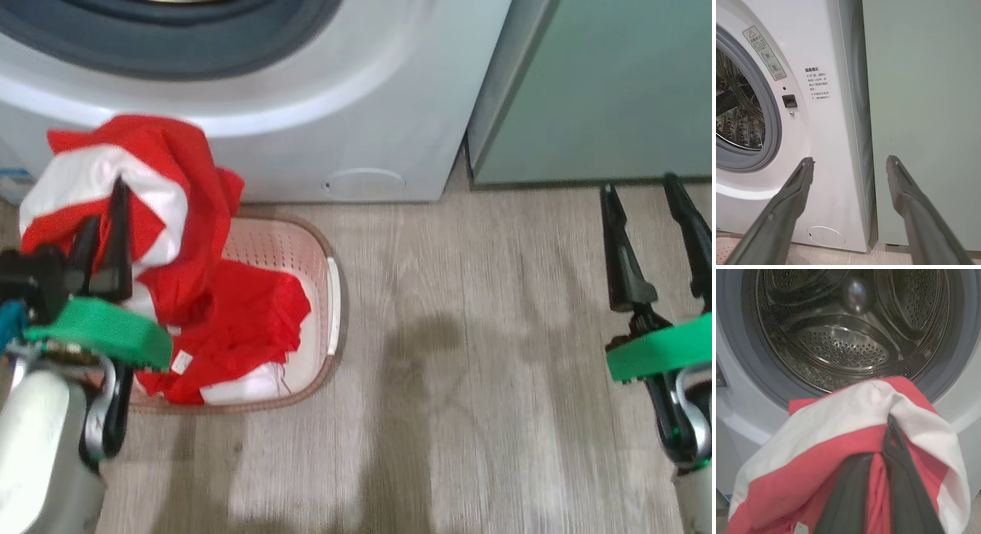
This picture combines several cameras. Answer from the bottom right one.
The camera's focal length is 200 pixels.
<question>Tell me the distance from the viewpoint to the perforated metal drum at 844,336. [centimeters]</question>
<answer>~65.1 cm</answer>
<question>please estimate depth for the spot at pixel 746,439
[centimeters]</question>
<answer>~36.9 cm</answer>
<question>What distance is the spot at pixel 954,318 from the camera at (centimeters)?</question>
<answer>~25.8 cm</answer>
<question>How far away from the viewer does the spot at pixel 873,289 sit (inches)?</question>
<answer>~22.0 in</answer>
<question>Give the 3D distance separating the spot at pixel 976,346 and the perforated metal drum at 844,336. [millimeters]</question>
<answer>~452 mm</answer>
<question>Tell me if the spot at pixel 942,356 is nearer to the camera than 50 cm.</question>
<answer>yes</answer>
